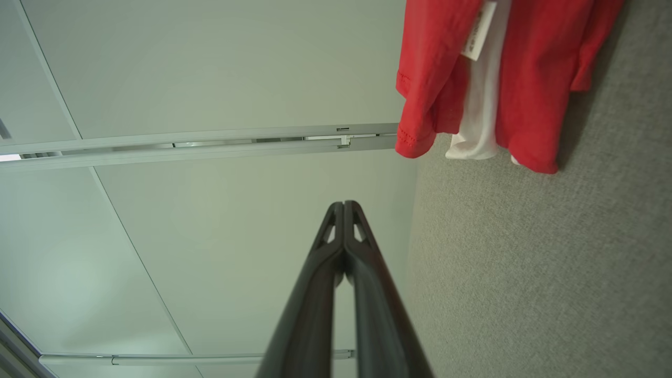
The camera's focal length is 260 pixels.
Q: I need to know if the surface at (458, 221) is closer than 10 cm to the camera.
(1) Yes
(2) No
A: 2
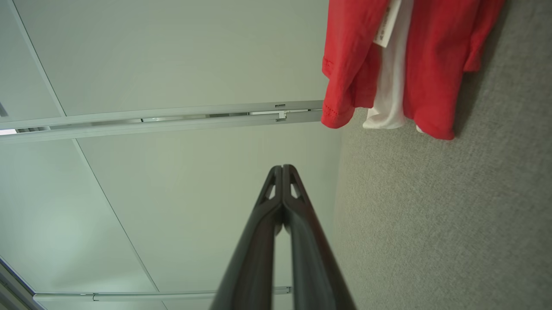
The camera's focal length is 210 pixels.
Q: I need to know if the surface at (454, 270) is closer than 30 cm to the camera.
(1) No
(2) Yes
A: 2
